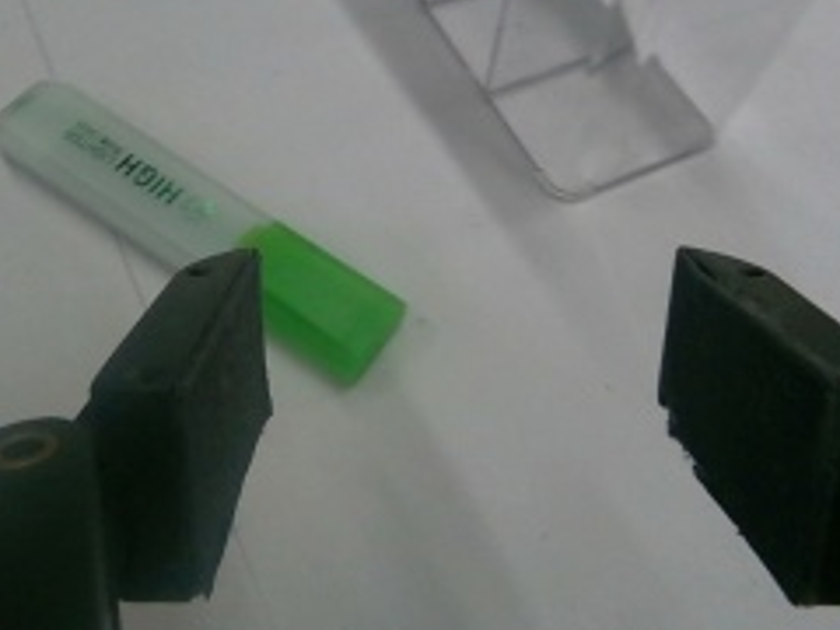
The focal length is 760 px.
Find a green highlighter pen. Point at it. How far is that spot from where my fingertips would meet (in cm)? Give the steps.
Where the fingertips would meet: pixel (457, 306), depth ≈ 11.2 cm
Green highlighter pen: pixel (173, 211), depth ≈ 18.6 cm
Ahead = object depth - fingertip depth = 18.6 - 11.2 = 7.4 cm
Right of the fingertips ≈ -6.4 cm
Down from the fingertips ≈ -1.9 cm
Straight-line distance = √(ahead² + right² + down²) = √(7.4² + (-6.4)² + (-1.9)²) = 10.0 cm
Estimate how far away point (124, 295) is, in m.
0.191
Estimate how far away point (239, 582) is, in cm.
15.9
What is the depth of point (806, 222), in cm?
21.4
